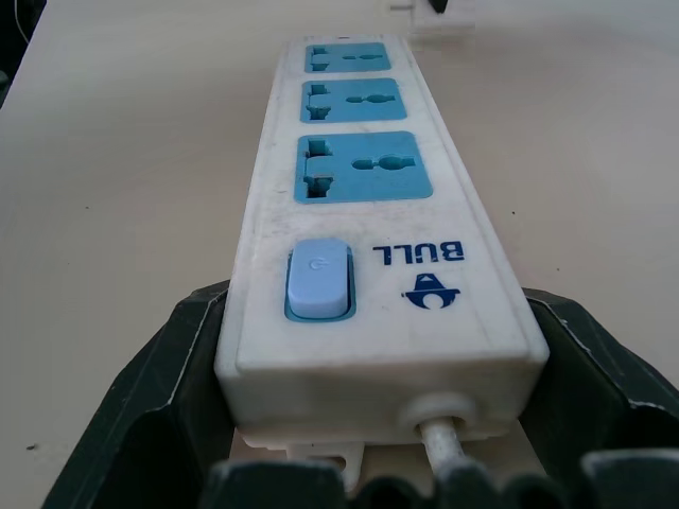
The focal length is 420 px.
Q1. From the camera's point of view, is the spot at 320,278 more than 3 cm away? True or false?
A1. True

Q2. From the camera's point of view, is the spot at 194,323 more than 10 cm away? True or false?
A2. False

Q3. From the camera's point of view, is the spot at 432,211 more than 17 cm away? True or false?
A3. False

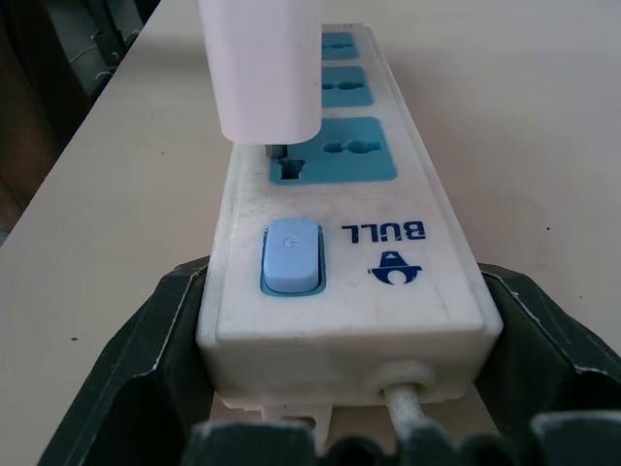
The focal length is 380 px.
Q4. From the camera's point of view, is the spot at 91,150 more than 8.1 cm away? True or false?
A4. True

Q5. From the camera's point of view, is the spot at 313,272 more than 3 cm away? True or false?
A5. True

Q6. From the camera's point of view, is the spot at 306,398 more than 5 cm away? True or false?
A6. True

